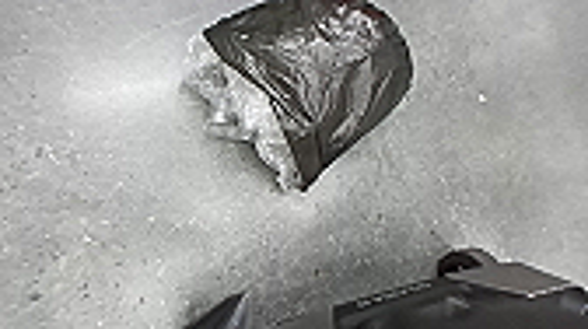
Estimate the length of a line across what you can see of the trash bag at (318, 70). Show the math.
Real size ≈ 24.0 cm
Endpoints: (270, 99), (393, 26)
Size in pixels = √((393 − 270)² + (99 − 26)²) = 143 px
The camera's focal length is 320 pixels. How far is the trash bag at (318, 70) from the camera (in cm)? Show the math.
Distance from the camera = focal length × real size ÷ size in pixels = 320 × 24.0 ÷ 143 = 53.7 cm
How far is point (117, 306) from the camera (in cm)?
53.6
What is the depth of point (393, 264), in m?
0.745
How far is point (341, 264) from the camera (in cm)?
69.4
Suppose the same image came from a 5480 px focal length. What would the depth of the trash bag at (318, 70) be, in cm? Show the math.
Distance from the camera = focal length × real size ÷ size in pixels = 5480 × 24.0 ÷ 143 = 919.7 cm
